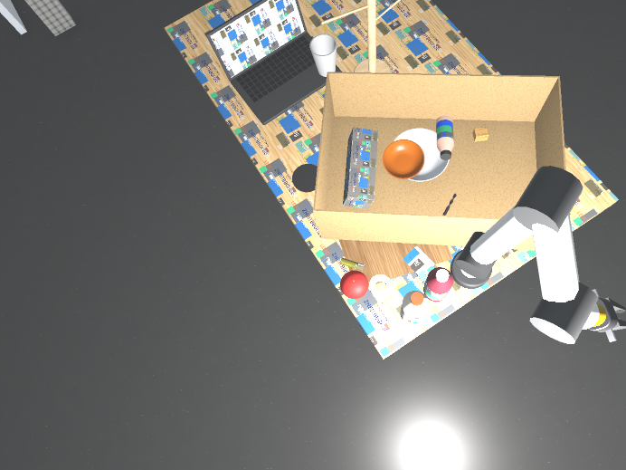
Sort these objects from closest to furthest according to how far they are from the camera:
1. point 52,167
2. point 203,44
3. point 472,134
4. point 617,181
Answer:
point 472,134 → point 203,44 → point 617,181 → point 52,167

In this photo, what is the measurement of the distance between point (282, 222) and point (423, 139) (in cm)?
93.1

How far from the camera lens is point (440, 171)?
1.478 metres

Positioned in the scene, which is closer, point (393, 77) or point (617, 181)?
point (393, 77)

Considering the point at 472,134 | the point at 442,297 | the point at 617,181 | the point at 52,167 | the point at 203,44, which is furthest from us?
the point at 52,167

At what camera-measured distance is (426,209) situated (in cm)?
147.7

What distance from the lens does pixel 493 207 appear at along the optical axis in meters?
1.456

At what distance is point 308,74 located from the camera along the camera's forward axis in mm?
1655

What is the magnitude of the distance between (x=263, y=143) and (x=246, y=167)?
0.823 m

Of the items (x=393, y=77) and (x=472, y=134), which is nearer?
(x=393, y=77)

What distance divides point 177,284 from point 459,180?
131.9 cm

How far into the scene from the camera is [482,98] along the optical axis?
1.440m

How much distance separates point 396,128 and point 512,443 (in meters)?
1.240

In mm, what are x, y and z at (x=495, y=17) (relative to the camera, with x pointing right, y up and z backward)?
(889, 1059, -2523)

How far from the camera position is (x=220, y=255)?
2.292 meters

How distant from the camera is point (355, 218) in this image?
1.307 m

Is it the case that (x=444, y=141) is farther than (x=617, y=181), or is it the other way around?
(x=617, y=181)

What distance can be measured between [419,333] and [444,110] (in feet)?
2.119

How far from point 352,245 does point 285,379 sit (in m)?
0.855

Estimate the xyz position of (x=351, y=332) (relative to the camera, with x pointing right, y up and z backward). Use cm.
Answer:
(15.5, -39.4, -212.1)

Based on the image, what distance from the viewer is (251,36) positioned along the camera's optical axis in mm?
1610

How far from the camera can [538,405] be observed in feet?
6.414

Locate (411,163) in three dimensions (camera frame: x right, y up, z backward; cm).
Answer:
(27.8, 20.2, -147.9)
